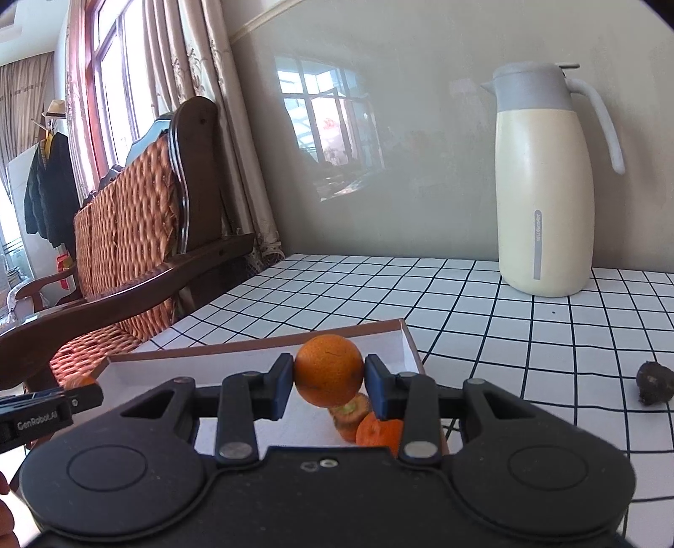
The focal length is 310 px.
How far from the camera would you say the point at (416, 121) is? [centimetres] The point at (416, 121) sits about 44.6 centimetres away.
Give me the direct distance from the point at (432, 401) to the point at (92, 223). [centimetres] Best guess: 165.0 centimetres.
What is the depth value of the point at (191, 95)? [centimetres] Close to 60.9 centimetres.
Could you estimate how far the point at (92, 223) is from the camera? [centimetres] 118.1 centimetres from the camera.
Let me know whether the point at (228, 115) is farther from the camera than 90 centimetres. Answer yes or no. no
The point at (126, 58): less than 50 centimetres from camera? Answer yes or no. no
